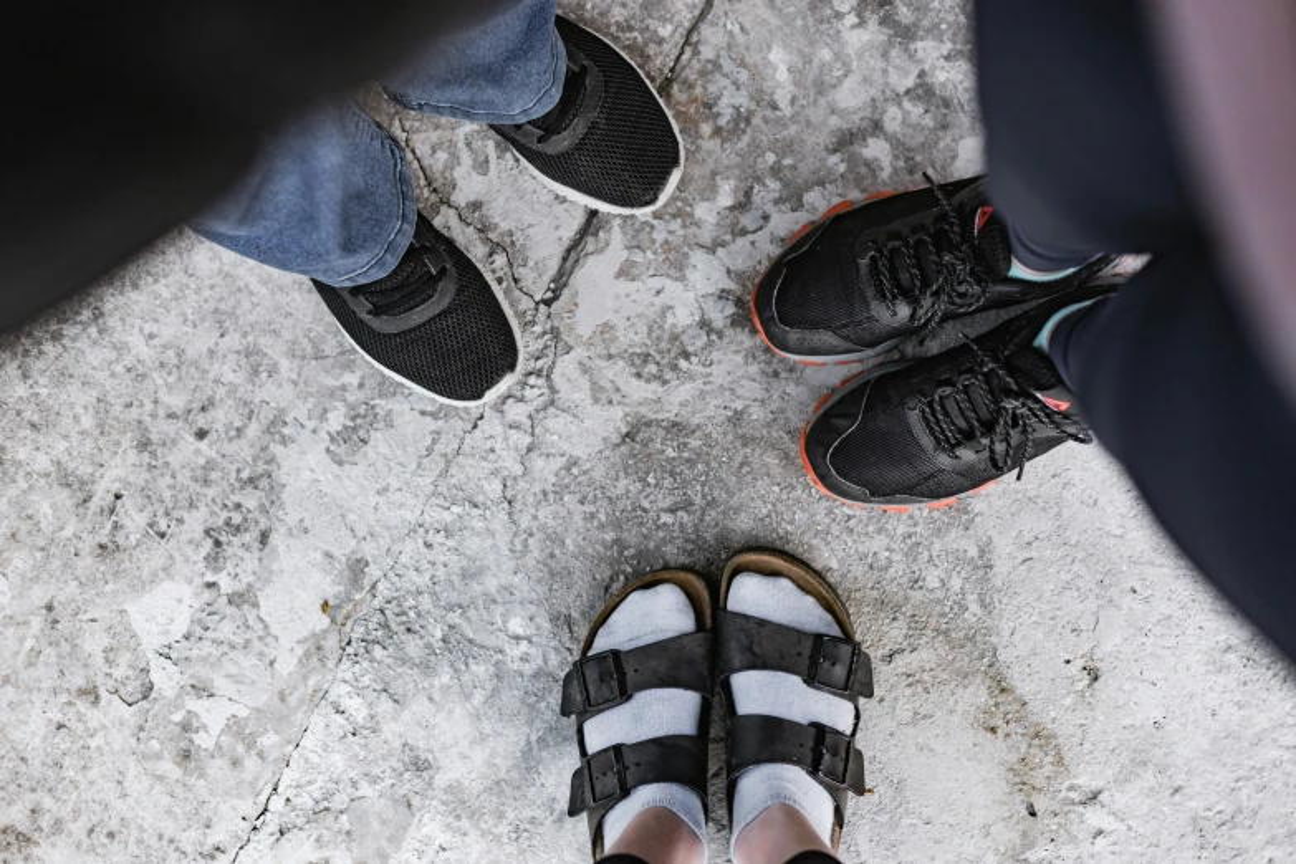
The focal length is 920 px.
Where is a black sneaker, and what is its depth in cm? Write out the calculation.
Location: (891, 273)
Edge pixels: (752, 310), (1106, 257)
Apparent size = sqrt((1106 - 752)**2 + (310 - 257)**2) = 358 px
Physical size ~ 24.5 cm
Distance from the camera = focal length * physical size / apparent size = 920 * 24.5 / 358 = 63.0 cm
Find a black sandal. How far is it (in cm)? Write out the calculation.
Location: (801, 662)
Edge pixels: (762, 550), (835, 851)
Apparent size = sqrt((835 - 762)**2 + (851 - 550)**2) = 310 px
Physical size ~ 22.0 cm
Distance from the camera = focal length * physical size / apparent size = 920 * 22.0 / 310 = 65.3 cm
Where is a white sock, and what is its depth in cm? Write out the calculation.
Location: (783, 705)
Edge pixels: (777, 576), (826, 844)
Apparent size = sqrt((826 - 777)**2 + (844 - 576)**2) = 272 px
Physical size ~ 19.5 cm
Distance from the camera = focal length * physical size / apparent size = 920 * 19.5 / 272 = 66.0 cm
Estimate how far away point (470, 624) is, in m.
0.678
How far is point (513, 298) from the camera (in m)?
0.678
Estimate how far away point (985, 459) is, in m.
0.626
